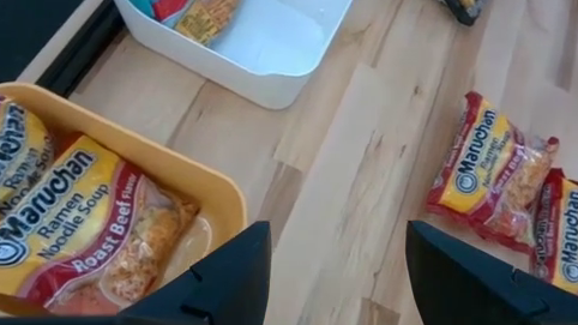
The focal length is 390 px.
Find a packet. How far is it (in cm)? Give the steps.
Location: (488, 180)
Opposite edges: (450, 153), (539, 188)
Size in pixels = sqrt((539 - 450)^2 + (188 - 153)^2) = 96 px
Physical size ≈ 10.1 cm
Depth = focal length * physical size / size in pixels = 390 * 10.1 / 96 = 41.0 cm
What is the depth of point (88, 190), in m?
0.271
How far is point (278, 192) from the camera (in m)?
0.366
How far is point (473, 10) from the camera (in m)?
0.466
